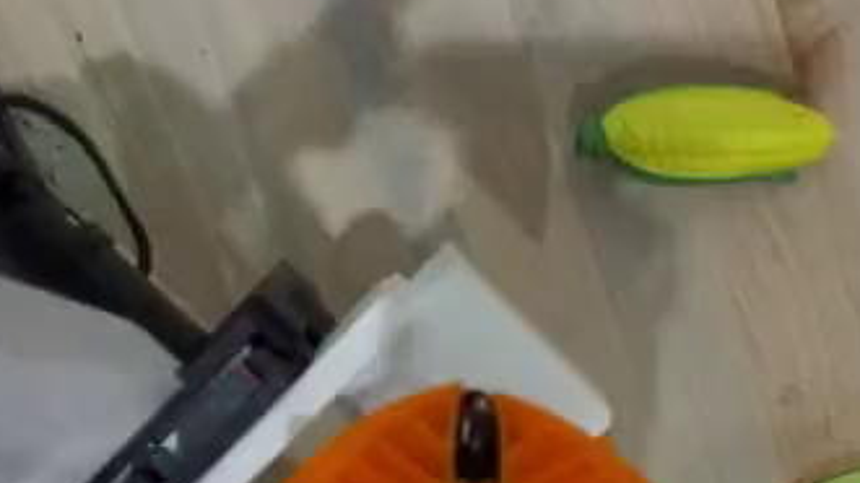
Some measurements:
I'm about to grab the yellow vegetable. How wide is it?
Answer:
32 mm
